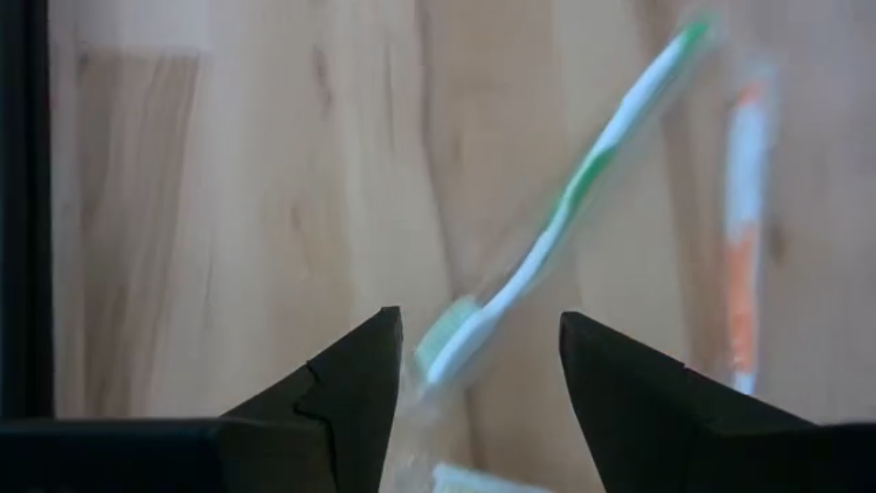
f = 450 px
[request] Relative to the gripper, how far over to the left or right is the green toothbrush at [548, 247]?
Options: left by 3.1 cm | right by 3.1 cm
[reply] right by 3.1 cm
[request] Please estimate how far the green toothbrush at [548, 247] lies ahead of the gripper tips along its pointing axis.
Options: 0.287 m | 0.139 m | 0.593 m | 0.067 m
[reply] 0.067 m
